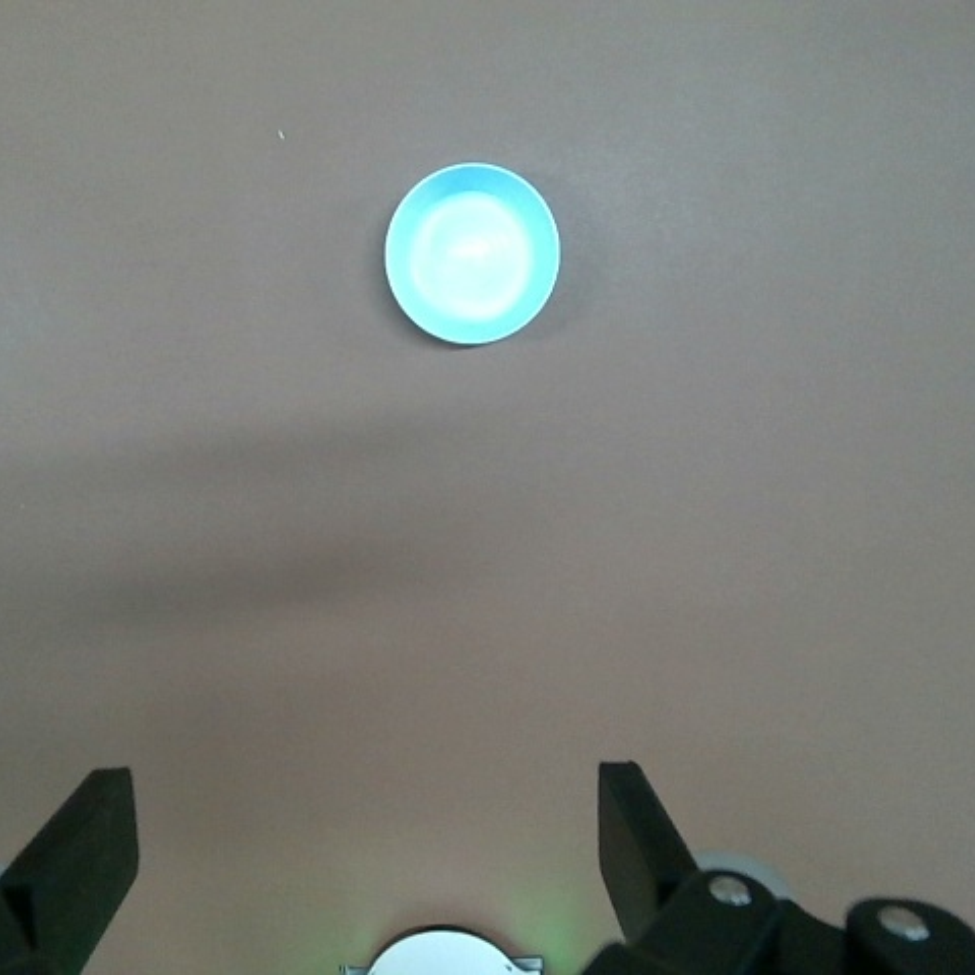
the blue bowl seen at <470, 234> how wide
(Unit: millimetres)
Roughly 122 mm.
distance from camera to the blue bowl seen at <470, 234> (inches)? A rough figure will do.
Roughly 23 in.
